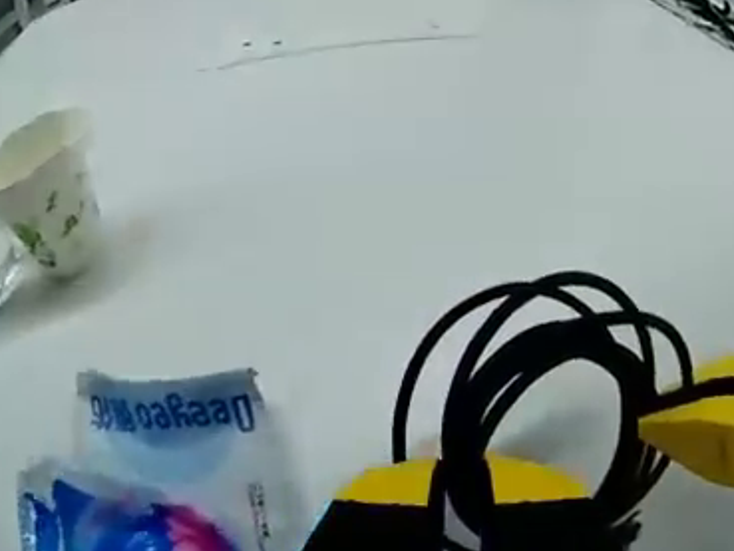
Prompt: Range to the point at [193, 225]? Report lengths in cm.
Response: 24.5

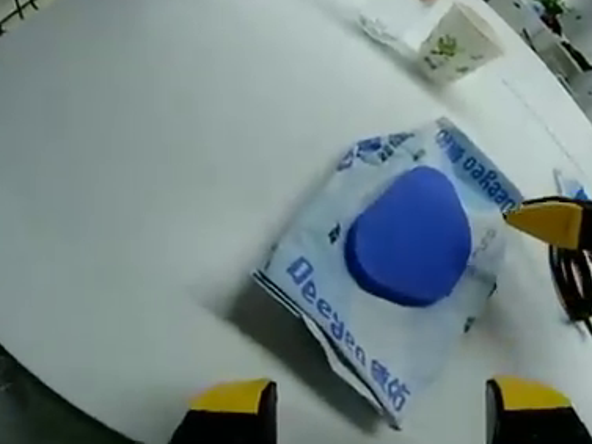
Prompt: Range to the blue oval lid @ [401, 253]? Report lengths in cm.
Response: 18.3

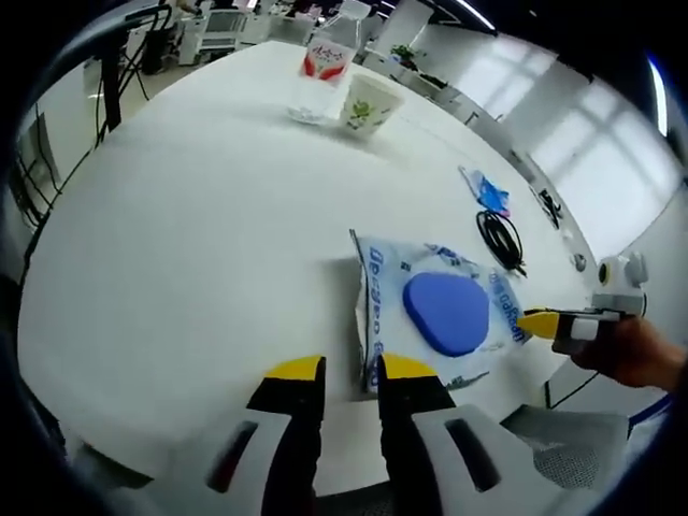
Prompt: Range to the counter @ [194, 237]? Report lengths in cm.
Response: 12.7

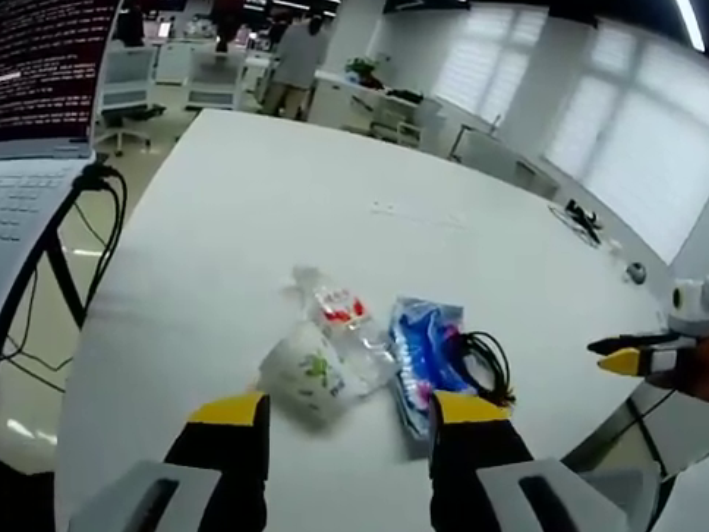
Prompt: Range to the blue packet @ [419, 343]? Report lengths in cm.
Response: 36.2

